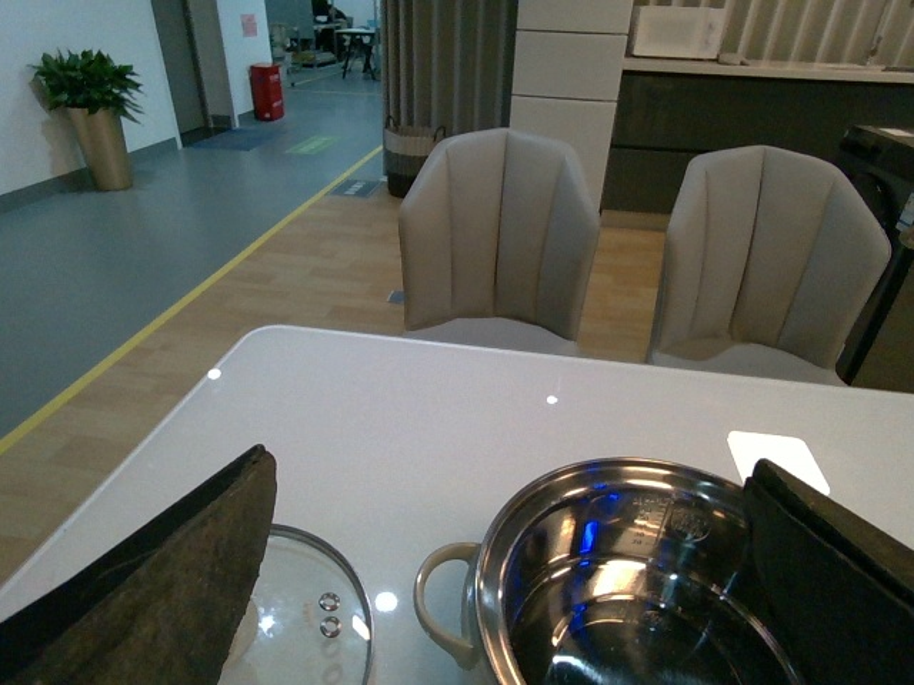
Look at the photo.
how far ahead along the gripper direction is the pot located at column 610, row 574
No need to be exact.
20 centimeters
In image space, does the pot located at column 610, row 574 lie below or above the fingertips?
below
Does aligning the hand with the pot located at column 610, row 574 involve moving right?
yes
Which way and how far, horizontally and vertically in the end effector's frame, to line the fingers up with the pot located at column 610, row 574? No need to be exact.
10 centimeters right; 28 centimeters down
